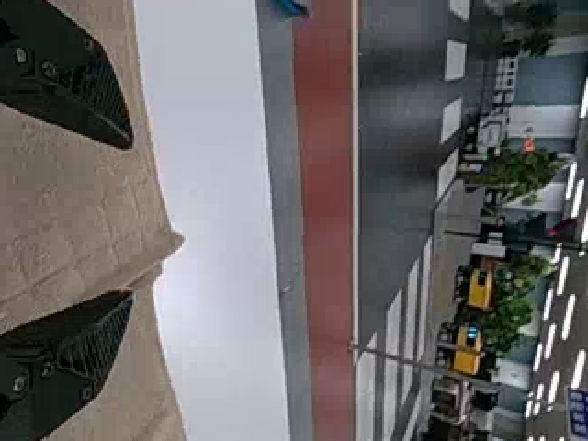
[INFO] which farther the spot at pixel 395,351 vs the spot at pixel 351,377: The spot at pixel 395,351.
[INFO] foreground pick, the spot at pixel 322,131 vs the spot at pixel 418,169: The spot at pixel 322,131.
[INFO] depth at the spot at pixel 414,269: 5.49 m.
